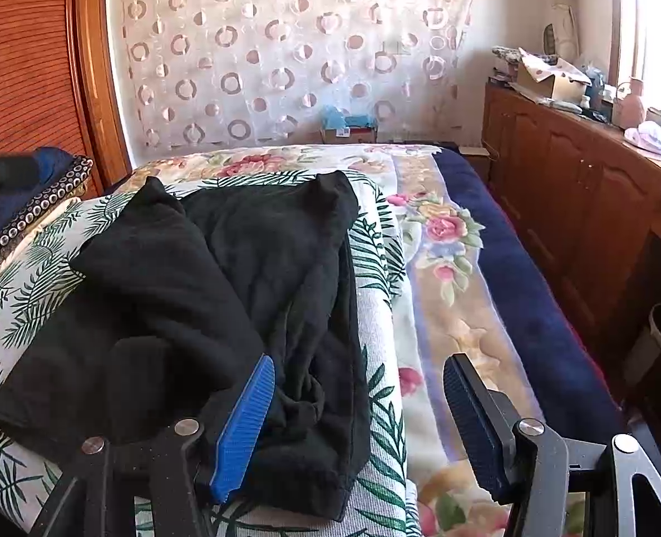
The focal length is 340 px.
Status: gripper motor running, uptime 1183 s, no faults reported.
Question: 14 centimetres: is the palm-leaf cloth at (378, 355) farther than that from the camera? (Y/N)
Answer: Y.

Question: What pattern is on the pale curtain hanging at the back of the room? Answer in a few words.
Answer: Circles and rings

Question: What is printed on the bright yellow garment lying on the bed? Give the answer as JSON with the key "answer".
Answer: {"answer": "The garment lying on the bed is black, not bright yellow, and no print is visible on it."}

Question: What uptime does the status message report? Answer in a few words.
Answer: 1183 s

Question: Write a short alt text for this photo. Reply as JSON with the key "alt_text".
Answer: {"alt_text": "Two gripper arms reach over a bed in a bedroom with wooden furniture."}

